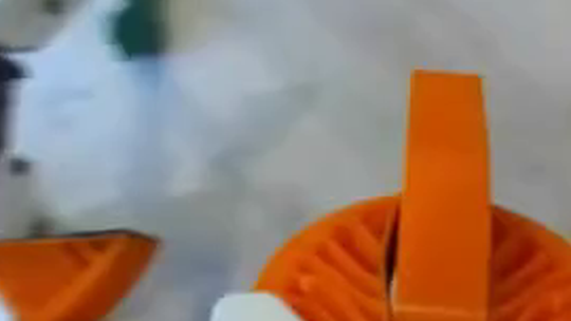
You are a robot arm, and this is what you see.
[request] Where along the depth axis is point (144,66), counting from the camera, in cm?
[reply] around 55.5 cm
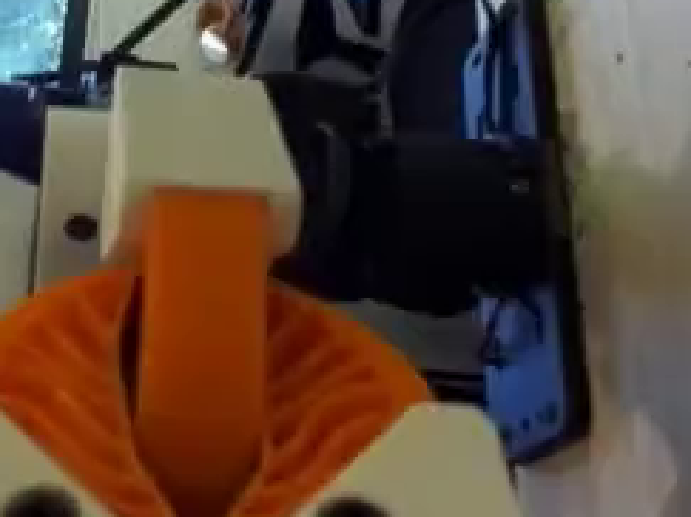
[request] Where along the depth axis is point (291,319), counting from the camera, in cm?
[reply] around 17.7 cm
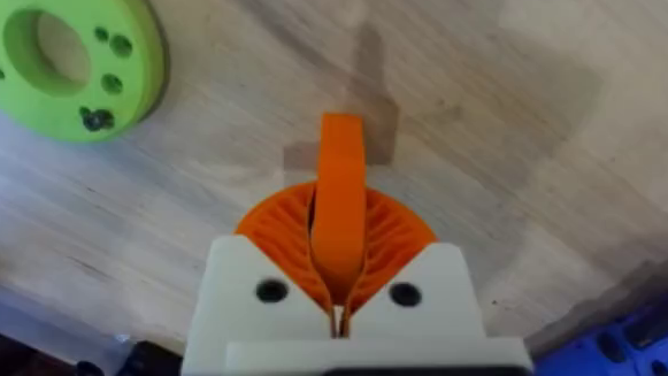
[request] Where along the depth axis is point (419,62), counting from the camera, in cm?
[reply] around 19.4 cm
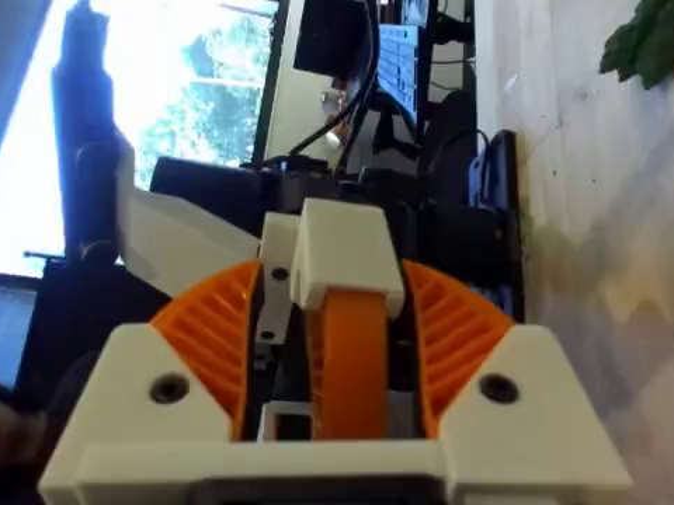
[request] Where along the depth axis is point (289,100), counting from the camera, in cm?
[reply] around 253.6 cm
